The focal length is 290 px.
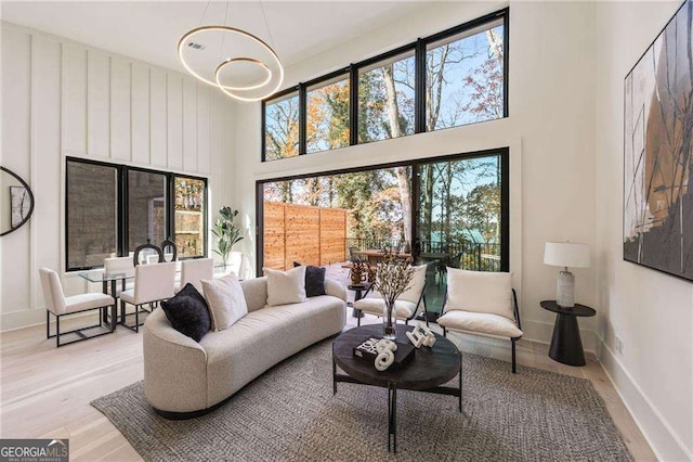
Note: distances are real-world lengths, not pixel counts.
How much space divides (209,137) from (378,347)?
5684mm

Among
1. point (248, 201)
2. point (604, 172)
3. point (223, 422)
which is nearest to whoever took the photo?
point (223, 422)

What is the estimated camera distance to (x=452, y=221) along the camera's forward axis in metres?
3.88

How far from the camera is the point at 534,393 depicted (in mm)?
2355

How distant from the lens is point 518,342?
339 centimetres

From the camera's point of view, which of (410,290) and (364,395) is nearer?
(364,395)

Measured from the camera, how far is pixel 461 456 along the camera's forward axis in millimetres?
1725

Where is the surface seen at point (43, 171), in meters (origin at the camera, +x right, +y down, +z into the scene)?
(-4.25, -0.83, 4.12)

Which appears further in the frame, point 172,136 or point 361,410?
point 172,136

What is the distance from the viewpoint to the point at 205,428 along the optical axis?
6.47ft

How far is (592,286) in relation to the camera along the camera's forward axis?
10.1 ft

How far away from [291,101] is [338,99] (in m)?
1.15

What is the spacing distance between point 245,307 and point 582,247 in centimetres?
333

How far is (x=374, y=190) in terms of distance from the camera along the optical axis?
712cm

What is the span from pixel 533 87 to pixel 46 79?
6393mm

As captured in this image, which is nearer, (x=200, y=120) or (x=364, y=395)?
(x=364, y=395)

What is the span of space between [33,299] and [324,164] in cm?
454

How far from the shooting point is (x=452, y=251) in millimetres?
3898

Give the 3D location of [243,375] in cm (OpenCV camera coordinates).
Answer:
(-82, 115, 234)

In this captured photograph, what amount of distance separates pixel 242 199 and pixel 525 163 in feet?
17.2

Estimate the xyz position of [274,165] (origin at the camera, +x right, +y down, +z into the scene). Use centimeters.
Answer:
(-141, -128, 574)

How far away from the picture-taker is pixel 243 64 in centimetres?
530

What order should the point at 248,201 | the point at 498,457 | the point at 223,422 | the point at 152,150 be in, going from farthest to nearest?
the point at 248,201, the point at 152,150, the point at 223,422, the point at 498,457
